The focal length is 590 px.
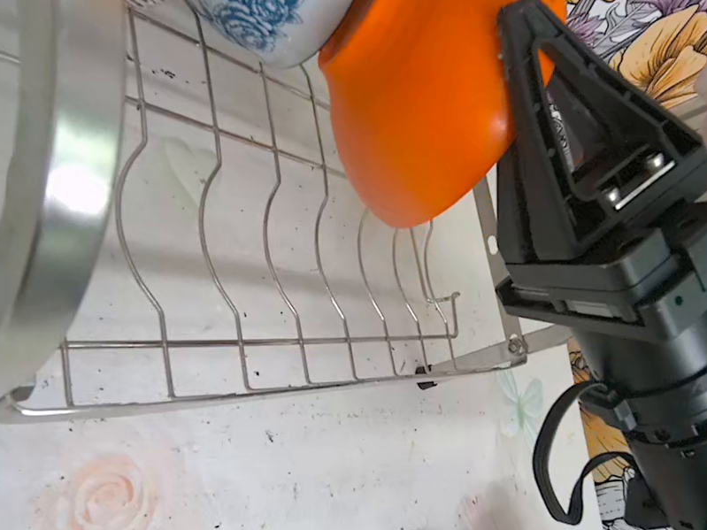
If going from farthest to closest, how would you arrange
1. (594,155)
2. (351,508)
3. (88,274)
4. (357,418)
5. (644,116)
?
(357,418) > (351,508) > (594,155) > (644,116) > (88,274)

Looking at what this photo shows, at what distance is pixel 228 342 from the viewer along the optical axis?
11.71 inches

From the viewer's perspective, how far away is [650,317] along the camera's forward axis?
6.71 inches

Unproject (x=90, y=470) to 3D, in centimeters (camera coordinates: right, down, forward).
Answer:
(-9.8, 7.4, 23.1)

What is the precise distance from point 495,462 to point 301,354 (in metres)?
0.226

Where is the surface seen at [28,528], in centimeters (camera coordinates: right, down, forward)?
(-11.0, 8.5, 20.9)

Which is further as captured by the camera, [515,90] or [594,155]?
[594,155]

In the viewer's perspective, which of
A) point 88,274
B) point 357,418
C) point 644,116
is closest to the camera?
point 88,274

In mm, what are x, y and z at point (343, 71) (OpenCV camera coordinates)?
(-2, -65, 229)

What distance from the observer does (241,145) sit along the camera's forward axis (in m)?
0.347

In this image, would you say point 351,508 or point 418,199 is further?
point 351,508

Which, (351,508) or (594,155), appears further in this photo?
(351,508)

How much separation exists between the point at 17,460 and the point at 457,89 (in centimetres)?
19.3

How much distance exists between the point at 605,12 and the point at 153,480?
1.721 ft

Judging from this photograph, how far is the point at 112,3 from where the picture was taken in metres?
0.107

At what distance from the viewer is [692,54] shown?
2.013ft

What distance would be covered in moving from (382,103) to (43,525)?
183 millimetres

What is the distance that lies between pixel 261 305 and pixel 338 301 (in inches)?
2.53

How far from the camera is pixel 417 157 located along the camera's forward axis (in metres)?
0.220

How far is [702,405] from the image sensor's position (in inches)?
7.95

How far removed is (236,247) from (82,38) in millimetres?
223

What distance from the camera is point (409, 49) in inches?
8.46

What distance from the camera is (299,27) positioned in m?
0.232
